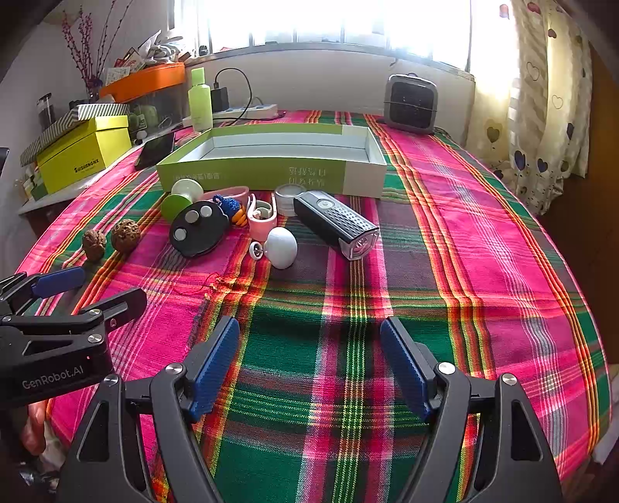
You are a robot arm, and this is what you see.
<question>Planning a pinch grasp: is the flashlight narrower than the 2 in finger gap? Return a boolean.</question>
<answer>true</answer>
<question>I'd like to know which is nearer the camera: the knob or the small heater.</question>
<answer>the knob</answer>
<question>What's the camera depth reading for the disc, in inches?</question>
<answer>6.3 in</answer>
<question>Find the distance between the flashlight and the camera. Report lengths in inches.</question>
<answer>6.0 in</answer>
